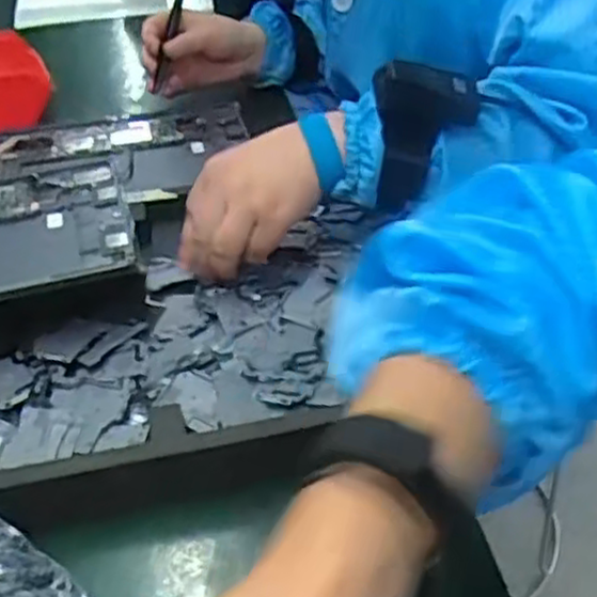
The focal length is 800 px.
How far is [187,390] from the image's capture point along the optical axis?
0.494 metres

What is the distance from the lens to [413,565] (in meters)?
0.236

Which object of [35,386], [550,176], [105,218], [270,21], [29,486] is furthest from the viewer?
[270,21]

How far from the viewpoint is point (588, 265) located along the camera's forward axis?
310 millimetres

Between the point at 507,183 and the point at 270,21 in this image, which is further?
the point at 270,21

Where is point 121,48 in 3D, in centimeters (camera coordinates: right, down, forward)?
(-23.6, -33.2, 110.2)

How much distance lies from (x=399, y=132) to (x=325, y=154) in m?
0.051

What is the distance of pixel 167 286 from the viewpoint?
0.594 metres

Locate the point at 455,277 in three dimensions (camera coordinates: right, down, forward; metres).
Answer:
(0.057, -0.008, 0.291)

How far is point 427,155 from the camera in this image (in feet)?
1.781

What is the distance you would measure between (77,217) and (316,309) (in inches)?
7.44

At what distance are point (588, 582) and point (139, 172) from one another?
0.849 metres

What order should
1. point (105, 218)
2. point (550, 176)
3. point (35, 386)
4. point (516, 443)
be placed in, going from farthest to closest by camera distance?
point (105, 218)
point (35, 386)
point (550, 176)
point (516, 443)

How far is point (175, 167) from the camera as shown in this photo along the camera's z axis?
30.20 inches

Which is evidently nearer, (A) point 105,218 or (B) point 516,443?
(B) point 516,443

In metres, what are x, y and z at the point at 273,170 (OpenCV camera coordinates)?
(-0.016, -0.084, 0.534)

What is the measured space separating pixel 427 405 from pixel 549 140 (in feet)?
1.037

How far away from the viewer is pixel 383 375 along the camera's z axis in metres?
0.296

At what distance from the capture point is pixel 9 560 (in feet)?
1.331

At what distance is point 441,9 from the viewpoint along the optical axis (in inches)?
25.20

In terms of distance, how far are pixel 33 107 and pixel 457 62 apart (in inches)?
16.30

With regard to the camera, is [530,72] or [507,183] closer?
[507,183]

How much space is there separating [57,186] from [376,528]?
1.532ft
